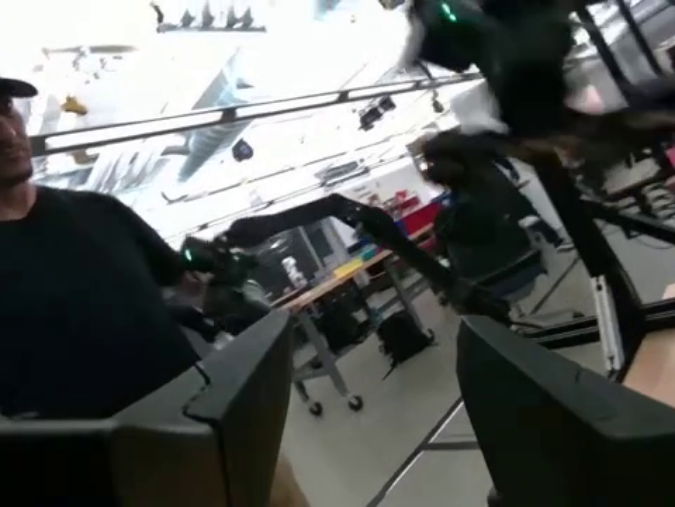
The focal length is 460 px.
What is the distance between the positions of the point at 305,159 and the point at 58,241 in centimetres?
462.1

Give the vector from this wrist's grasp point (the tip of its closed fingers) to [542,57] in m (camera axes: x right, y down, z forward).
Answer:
(0.135, -0.157, 0.213)

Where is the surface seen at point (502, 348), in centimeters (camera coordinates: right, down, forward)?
(3.0, 1.7, 8.3)

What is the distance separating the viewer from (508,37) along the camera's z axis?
0.339 meters

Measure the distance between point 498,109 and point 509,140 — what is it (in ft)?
0.081

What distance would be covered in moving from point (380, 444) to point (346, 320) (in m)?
1.535

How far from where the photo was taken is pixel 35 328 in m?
0.699

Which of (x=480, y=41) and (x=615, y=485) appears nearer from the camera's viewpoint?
(x=615, y=485)

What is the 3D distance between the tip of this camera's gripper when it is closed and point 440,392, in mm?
3238

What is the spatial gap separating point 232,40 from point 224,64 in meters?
0.295

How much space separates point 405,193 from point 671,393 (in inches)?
193.11

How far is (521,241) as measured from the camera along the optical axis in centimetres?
306.5

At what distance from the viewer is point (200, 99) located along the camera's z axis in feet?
11.016

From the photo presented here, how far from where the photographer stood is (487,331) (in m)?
0.091

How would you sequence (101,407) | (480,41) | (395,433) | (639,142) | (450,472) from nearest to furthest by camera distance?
(639,142) < (480,41) < (101,407) < (450,472) < (395,433)

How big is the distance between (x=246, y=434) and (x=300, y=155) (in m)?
5.327

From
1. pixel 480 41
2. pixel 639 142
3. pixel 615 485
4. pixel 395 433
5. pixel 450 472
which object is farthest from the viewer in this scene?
pixel 395 433

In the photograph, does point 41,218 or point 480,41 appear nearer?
point 480,41

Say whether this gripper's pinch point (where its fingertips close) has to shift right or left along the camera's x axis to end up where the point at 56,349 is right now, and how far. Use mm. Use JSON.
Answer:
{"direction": "left", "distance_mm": 448}

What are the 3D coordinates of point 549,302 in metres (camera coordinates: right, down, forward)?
(1.627, 0.372, 3.509)

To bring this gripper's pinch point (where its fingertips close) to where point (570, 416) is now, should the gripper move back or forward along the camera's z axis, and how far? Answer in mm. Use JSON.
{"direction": "back", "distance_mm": 46}

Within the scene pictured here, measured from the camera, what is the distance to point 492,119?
34.6cm

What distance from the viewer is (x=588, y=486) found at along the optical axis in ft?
0.198

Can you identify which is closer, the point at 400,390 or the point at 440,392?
the point at 440,392

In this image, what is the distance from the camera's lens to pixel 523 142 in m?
0.342

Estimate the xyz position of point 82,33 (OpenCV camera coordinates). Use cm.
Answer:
(-157.4, -135.7, 277.6)

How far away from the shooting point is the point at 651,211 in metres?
1.860
